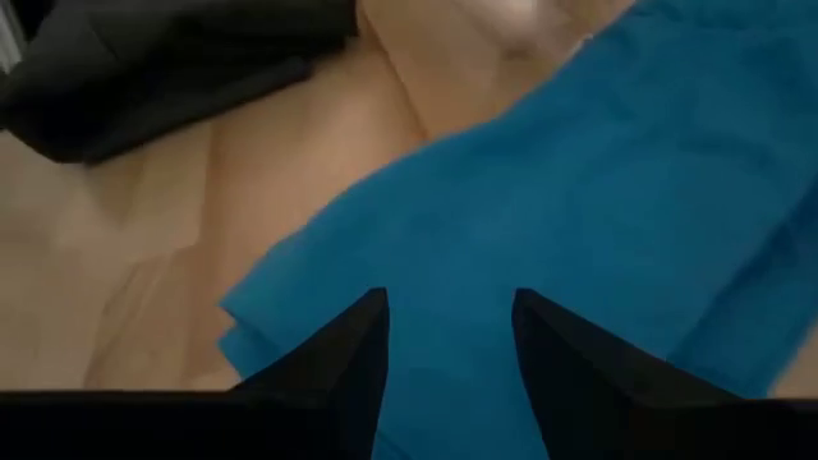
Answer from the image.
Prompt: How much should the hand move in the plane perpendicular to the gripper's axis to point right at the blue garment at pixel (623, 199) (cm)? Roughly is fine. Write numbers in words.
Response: Right by eight centimetres; up by one centimetre

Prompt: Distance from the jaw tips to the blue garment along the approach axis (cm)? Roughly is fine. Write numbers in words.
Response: Eight centimetres

